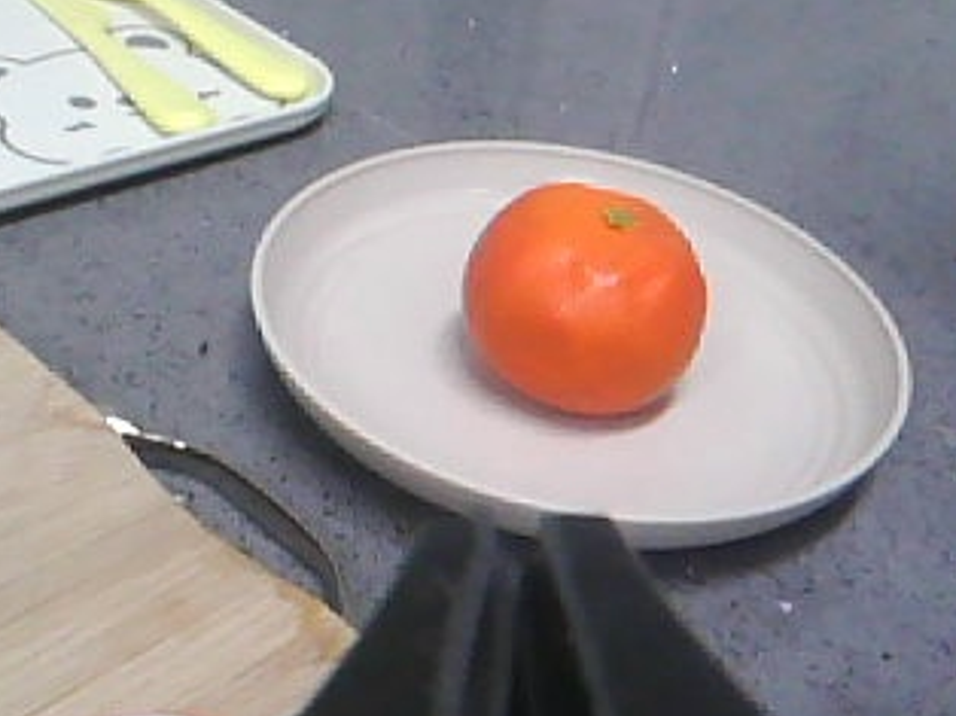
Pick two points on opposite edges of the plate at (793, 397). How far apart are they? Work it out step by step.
Physical size ~ 19.4 cm
Opposite edges: (253, 305), (909, 383)
Size in the image = sqrt((909 - 253)**2 + (383 - 305)**2) = 661 px
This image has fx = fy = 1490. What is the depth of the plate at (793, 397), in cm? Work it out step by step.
Distance from the camera = focal length * physical size / size in the image = 1490 * 19.4 / 661 = 43.7 cm
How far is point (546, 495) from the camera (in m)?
0.41
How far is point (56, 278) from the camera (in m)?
0.47
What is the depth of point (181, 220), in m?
0.51
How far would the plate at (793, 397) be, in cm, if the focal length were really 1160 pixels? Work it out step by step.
Distance from the camera = focal length * physical size / size in the image = 1160 * 19.4 / 661 = 34.0 cm
